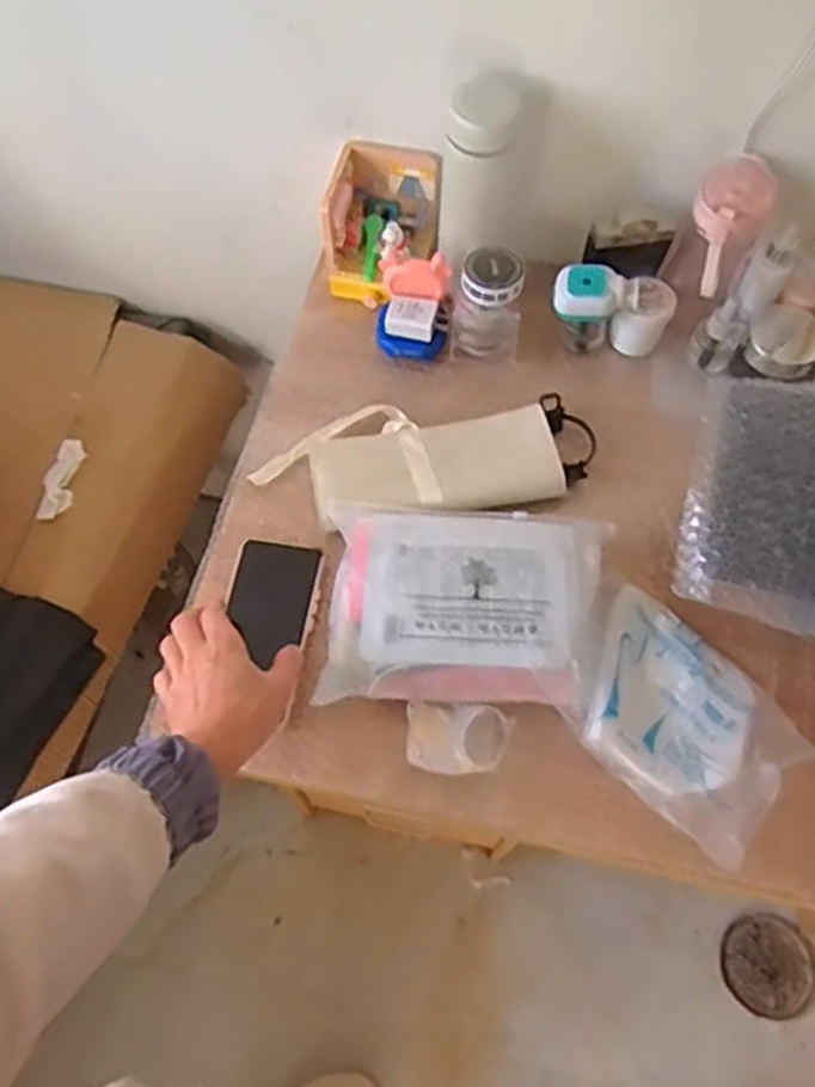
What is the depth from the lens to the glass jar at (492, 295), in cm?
84.8
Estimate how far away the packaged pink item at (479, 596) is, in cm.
71.7
